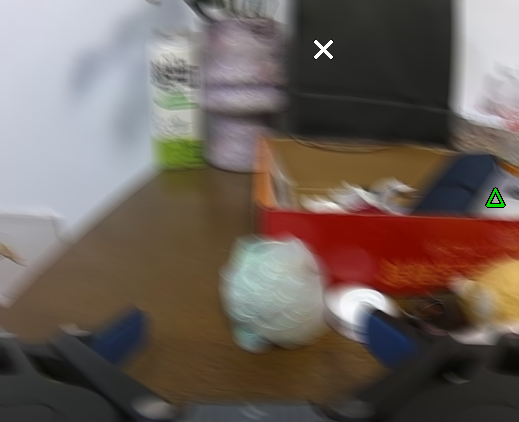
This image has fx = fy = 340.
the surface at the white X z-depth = 45.2 cm
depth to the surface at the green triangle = 27.9 cm
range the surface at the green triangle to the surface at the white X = 31.5 cm
